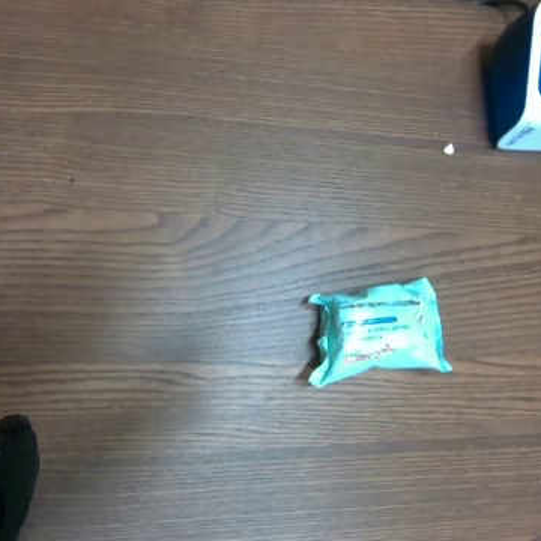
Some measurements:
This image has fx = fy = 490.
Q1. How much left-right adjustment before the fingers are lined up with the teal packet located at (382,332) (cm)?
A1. 7.7 cm right.

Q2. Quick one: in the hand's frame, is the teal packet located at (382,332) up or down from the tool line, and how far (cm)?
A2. 14.4 cm down.

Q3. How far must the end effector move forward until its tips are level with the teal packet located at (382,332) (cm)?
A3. 26.0 cm.

